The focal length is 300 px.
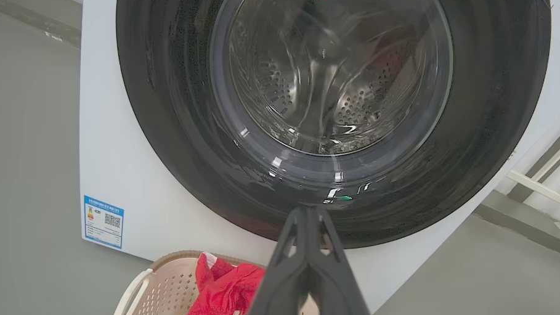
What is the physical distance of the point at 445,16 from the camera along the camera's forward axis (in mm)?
286

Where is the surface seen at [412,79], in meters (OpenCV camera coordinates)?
(0.159, -0.093, 0.345)

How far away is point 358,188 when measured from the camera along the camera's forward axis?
400 millimetres

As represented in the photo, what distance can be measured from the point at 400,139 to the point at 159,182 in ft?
1.144

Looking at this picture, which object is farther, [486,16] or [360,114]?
[360,114]

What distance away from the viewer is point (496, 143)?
31.2 centimetres

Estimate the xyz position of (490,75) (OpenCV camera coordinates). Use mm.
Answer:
(220, -86, 288)

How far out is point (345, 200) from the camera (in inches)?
15.88

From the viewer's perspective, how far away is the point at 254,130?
1.360ft

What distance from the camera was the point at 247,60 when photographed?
37.6 centimetres

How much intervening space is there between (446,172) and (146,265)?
53.0 centimetres

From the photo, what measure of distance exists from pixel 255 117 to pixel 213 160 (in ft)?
0.258

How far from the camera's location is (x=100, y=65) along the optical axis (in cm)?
38.4

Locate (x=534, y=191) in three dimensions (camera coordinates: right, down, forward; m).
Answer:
(1.212, 0.162, 1.271)

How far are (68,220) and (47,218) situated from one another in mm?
32

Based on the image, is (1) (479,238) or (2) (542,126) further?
(1) (479,238)

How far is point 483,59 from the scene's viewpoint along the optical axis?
0.285 meters

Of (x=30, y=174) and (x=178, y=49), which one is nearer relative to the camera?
(x=178, y=49)

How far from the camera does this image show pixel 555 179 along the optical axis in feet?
3.877

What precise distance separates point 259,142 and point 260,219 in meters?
0.108

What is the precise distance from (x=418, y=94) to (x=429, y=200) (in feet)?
0.449

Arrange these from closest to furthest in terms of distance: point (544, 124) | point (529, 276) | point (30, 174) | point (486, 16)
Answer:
point (486, 16), point (544, 124), point (30, 174), point (529, 276)

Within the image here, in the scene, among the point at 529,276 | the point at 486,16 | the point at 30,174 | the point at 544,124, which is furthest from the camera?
the point at 529,276
